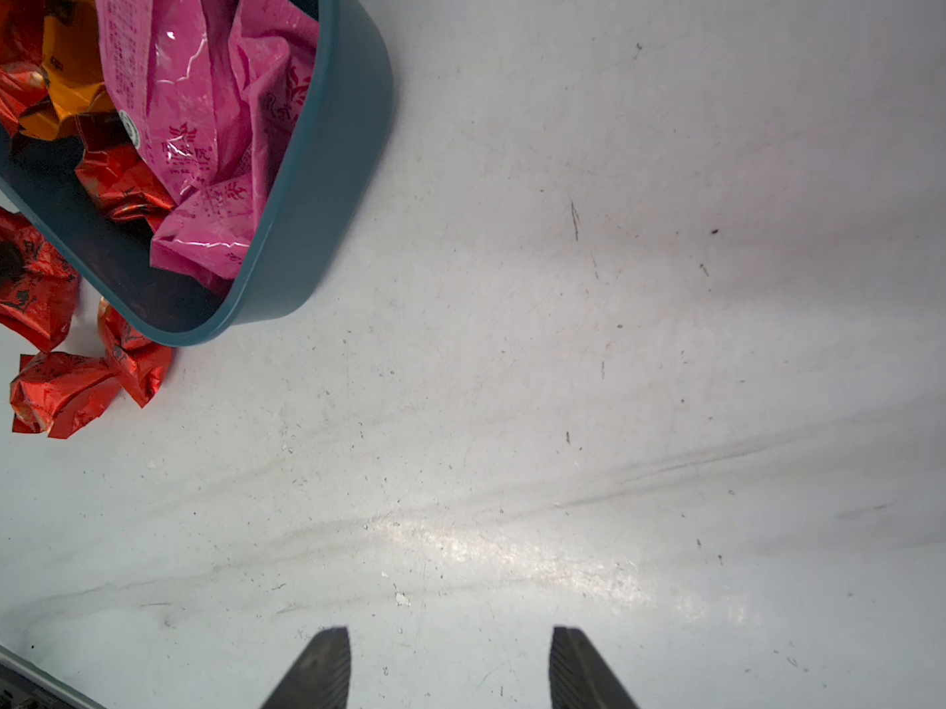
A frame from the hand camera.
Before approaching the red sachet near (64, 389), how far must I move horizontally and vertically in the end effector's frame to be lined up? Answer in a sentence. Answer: To center the red sachet near (64, 389) on the tool axis, the gripper moves 238 millimetres to the left and 28 millimetres down.
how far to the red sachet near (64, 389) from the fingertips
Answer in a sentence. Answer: From the fingertips, the distance to the red sachet near (64, 389) comes to 301 millimetres.
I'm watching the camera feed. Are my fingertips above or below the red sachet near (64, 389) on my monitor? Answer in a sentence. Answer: The fingertips appear below the red sachet near (64, 389) in the photo.
